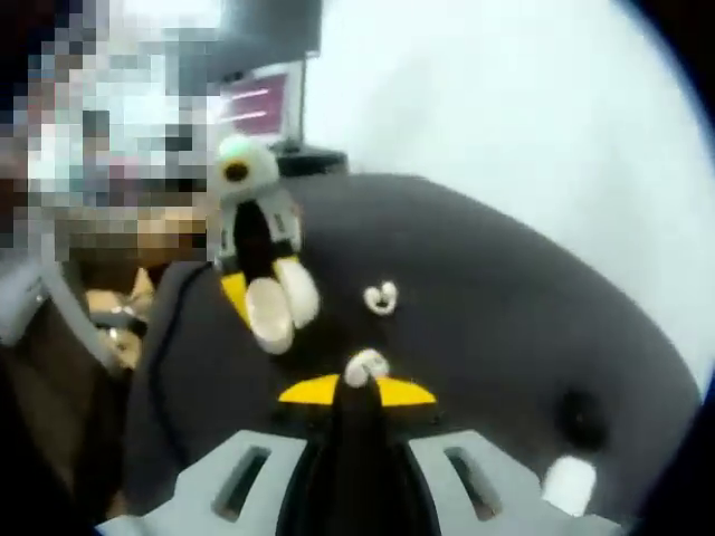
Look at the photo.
Of the spot at pixel 272,134 and the spot at pixel 232,165, the one sitting further away is the spot at pixel 272,134.
The distance between the lens and the spot at pixel 283,325 is 14.3 centimeters.
The front-to-back separation from the spot at pixel 344,290 back to the spot at pixel 387,210 is 20.4 centimeters.
The photo places the spot at pixel 221,166 at a depth of 16.8 centimeters.
By my estimate, the spot at pixel 260,289 is 16.8 centimeters from the camera.
